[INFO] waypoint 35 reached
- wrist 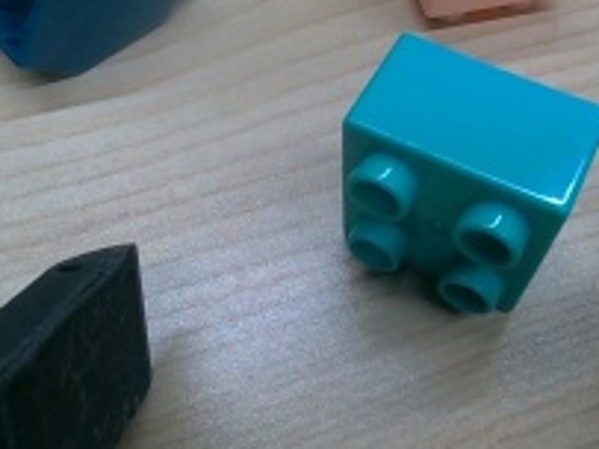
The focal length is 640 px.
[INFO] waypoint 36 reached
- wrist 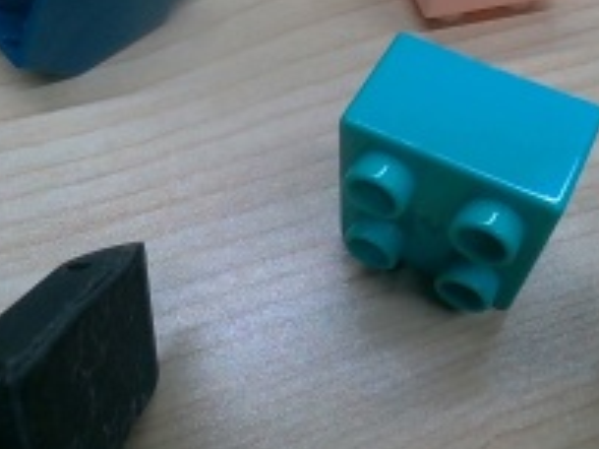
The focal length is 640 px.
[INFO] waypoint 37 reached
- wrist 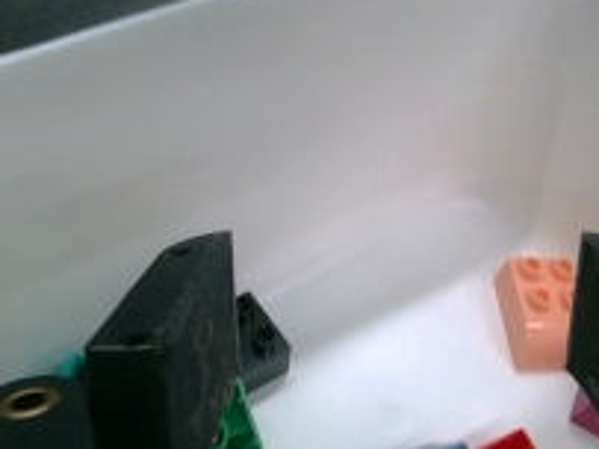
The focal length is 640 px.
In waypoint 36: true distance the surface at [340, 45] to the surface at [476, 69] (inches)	2.1
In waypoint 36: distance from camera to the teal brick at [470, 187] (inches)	3.3
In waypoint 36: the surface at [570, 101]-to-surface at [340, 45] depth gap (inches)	2.0
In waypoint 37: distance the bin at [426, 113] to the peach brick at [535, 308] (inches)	3.8
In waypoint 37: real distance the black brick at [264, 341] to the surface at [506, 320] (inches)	4.5
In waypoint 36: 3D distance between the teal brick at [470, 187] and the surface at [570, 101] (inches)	0.8
